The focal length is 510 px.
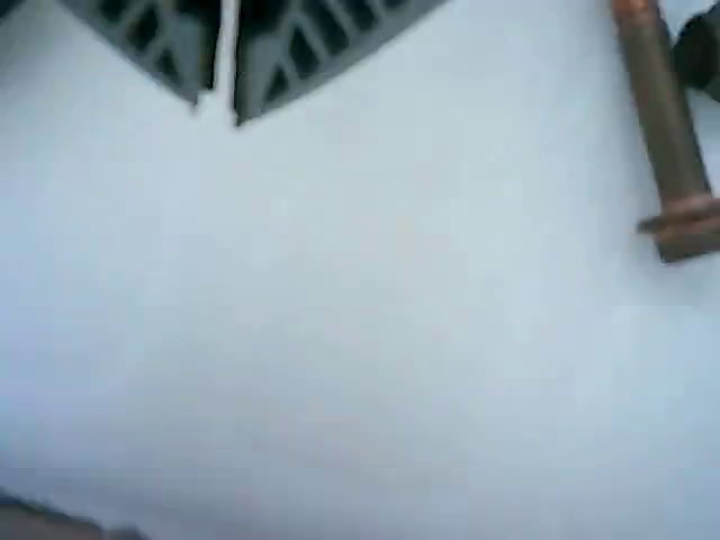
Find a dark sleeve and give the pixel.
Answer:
(705,46)

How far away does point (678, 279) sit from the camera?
0.21 meters

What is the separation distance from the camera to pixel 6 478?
23.0 cm

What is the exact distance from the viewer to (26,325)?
0.761ft

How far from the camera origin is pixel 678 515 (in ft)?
0.67

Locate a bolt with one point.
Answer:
(664, 125)

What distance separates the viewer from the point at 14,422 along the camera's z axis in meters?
0.23
